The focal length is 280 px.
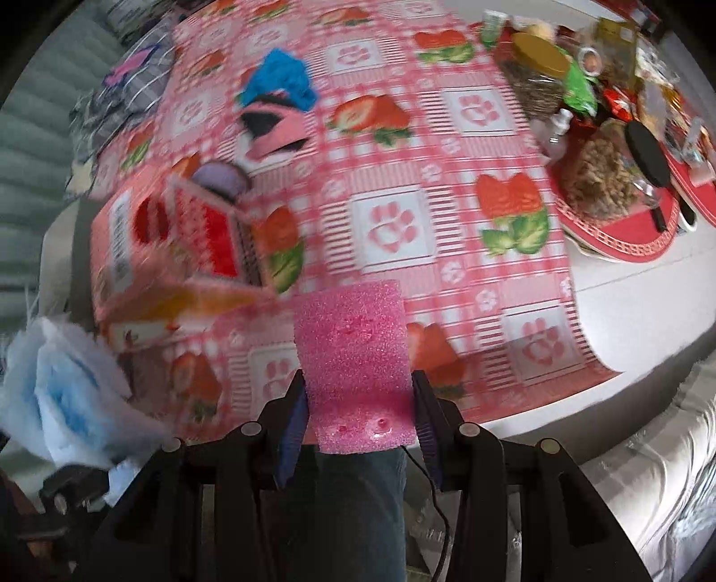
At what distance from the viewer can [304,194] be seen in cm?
24.9

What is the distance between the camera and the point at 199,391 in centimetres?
26.0

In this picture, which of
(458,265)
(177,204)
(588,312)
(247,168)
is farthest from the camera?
(588,312)

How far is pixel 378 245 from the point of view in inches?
9.48

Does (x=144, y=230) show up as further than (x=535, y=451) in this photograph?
Yes

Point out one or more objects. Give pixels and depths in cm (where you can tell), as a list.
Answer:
- red placemat (627,237)
- blue cloth (280,79): 21.1 cm
- pink carton box (179,251): 12.5 cm
- pink foam sponge (354,354): 10.3 cm
- red-and-white strawberry tablecloth (403,179): 23.7 cm

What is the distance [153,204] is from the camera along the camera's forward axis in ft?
0.358

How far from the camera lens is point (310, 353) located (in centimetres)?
10.5

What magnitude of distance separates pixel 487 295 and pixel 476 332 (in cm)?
3.4

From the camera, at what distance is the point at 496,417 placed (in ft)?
0.580

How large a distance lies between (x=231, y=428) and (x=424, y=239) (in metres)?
0.255

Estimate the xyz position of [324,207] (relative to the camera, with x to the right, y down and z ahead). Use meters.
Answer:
(-0.034, -0.092, 0.247)

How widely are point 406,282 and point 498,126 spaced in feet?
0.665

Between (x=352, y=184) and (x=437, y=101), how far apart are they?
0.464 ft

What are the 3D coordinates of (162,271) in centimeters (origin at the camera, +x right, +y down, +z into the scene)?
(-9.7, -1.7, 10.9)

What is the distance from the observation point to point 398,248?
0.783 ft

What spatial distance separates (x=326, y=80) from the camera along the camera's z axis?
248 millimetres

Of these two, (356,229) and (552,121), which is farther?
(552,121)
